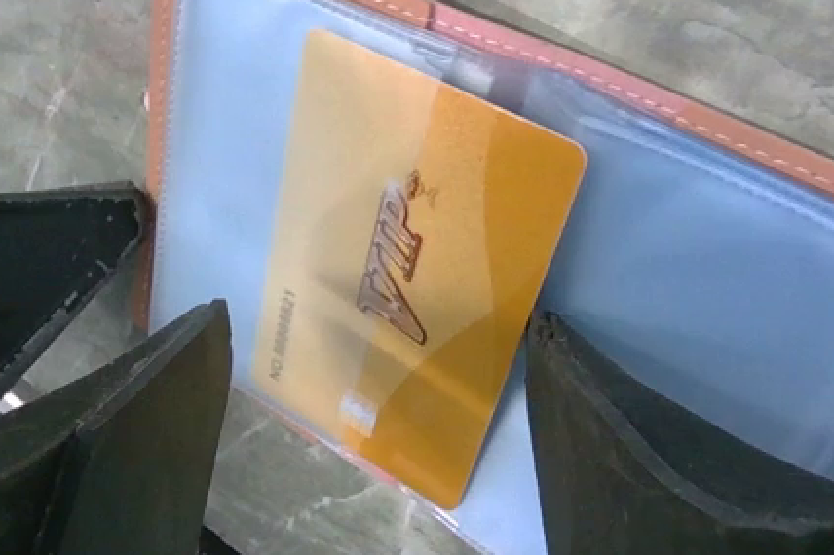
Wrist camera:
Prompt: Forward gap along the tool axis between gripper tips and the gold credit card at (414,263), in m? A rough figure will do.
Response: 0.01 m

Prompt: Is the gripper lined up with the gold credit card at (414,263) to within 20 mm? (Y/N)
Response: Y

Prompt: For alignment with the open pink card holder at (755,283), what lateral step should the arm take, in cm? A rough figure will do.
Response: 6 cm right

